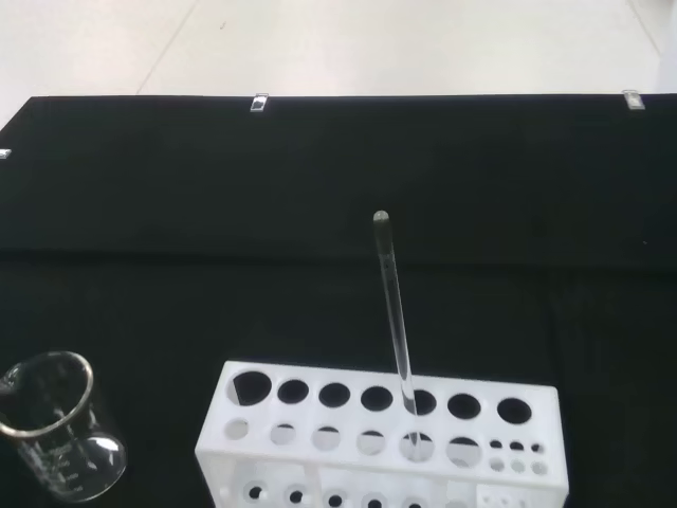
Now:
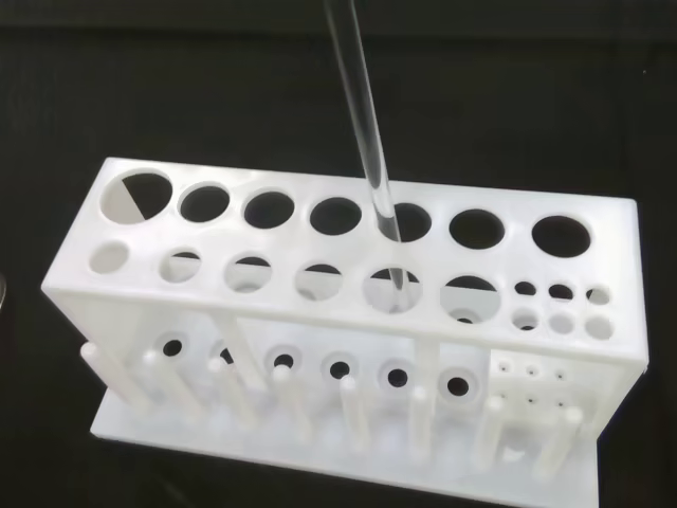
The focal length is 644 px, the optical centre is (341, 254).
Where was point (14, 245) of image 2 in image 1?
[132, 418]
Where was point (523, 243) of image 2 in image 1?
[492, 415]
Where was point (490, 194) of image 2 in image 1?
[470, 383]
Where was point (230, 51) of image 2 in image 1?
[277, 269]
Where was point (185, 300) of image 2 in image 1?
[289, 455]
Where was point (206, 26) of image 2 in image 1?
[258, 251]
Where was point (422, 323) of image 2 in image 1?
[436, 467]
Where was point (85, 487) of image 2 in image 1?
out of view
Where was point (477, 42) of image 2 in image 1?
[451, 264]
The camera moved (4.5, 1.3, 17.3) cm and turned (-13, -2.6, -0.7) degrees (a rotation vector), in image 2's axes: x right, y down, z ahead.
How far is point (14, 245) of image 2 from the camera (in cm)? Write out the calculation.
Match in image 1: (132, 418)
Lens distortion: small
Corrected for the turn = (132, 418) rotated by (13, 2.6, 0.7) degrees = (169, 265)
Parallax in x = 169 - 14 = 155 px
Pixels from centre = 169 - 341 = -172 px
Depth = (focal length * move right - pixels from centre * move ahead) / parallax = (644 * 4.5 - (-172) * 17.3) / 155 = (2898 - (-2975.6)) / 155 = 5873.6 / 155 = 37.9 cm
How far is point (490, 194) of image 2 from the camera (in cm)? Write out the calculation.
Match in image 1: (470, 383)
Lens distortion: small
Corrected for the turn = (470, 383) rotated by (13, 2.6, 0.7) degrees = (497, 237)
Parallax in y = 237 - 194 = 43 px
Pixels from centre = 237 - 254 = -17 px
Depth = (focal length * move down - pixels from centre * move ahead) / parallax = (644 * 1.3 - (-17) * 17.3) / 43 = (837.2 - (-294.1)) / 43 = 1131.3 / 43 = 26.3 cm
